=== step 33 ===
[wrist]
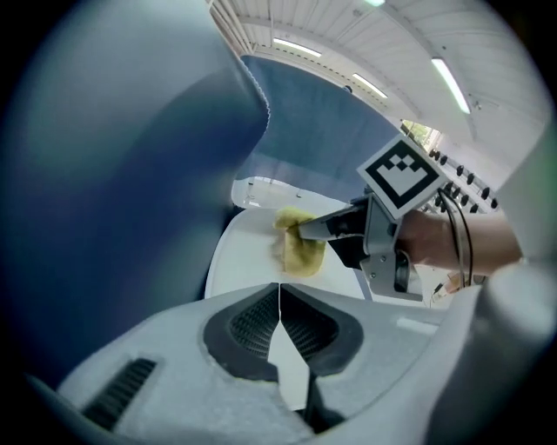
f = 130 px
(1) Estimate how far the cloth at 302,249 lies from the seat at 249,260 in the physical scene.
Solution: 3.8 inches.
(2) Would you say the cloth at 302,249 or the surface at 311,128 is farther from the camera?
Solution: The surface at 311,128.
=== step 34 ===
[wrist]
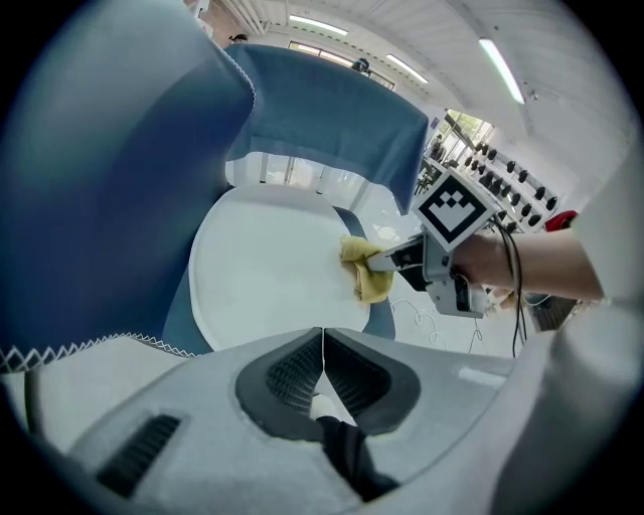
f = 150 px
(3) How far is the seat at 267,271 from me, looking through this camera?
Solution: 8.8 inches.
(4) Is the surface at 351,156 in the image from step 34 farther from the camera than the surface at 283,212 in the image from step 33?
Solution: Yes.
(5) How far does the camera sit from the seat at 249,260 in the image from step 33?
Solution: 9.0 inches.
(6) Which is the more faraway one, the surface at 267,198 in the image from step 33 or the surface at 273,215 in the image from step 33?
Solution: The surface at 267,198 in the image from step 33.
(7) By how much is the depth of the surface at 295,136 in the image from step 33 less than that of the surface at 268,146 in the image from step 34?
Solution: 2.5 inches.
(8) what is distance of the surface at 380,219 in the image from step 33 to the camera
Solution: 4.0 inches.
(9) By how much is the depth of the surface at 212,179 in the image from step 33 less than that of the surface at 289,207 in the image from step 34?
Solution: 6.5 inches.
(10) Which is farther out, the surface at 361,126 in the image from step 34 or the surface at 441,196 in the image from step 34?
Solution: The surface at 361,126 in the image from step 34.
